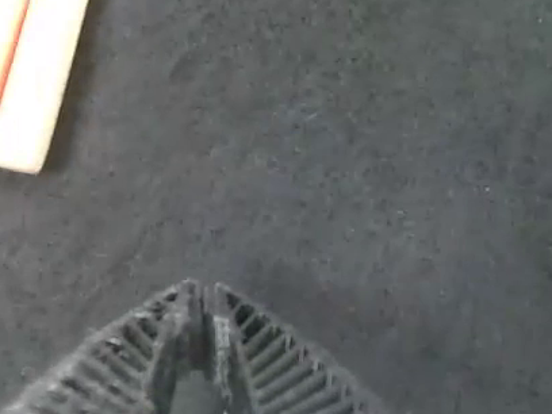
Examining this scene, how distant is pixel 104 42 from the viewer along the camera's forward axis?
14.7 centimetres

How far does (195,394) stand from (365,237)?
53 millimetres

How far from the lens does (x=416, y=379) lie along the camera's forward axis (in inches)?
5.54

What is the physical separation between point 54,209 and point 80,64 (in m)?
0.035

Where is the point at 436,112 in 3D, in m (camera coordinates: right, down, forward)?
(0.040, -0.023, 0.153)

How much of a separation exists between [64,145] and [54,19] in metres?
0.030

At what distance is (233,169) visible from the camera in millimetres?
145

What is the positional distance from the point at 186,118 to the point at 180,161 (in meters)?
0.011

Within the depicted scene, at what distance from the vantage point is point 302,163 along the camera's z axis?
0.483ft

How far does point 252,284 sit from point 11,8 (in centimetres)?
8.5

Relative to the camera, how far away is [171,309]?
0.384 feet

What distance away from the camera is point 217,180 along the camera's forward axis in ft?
0.472

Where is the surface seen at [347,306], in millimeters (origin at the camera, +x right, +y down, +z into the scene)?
(17, 23, 142)

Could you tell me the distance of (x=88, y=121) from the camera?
0.143m

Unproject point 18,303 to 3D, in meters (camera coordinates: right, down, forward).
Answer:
(-0.057, 0.021, 0.134)

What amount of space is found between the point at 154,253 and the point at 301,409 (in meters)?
0.058

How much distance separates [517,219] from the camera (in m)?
0.150

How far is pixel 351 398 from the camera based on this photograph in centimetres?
9.6
